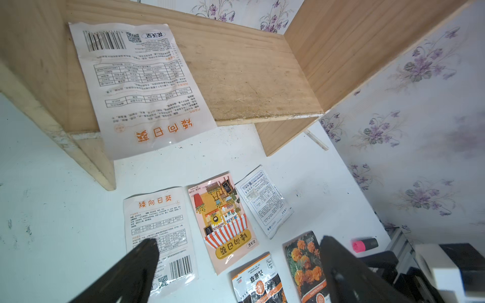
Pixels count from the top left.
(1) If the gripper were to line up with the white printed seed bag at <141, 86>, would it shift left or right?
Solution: left
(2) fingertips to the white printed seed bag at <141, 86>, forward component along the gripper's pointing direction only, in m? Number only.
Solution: 0.143
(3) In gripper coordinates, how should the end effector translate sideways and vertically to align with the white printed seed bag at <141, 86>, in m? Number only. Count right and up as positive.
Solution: (-0.113, 0.060)
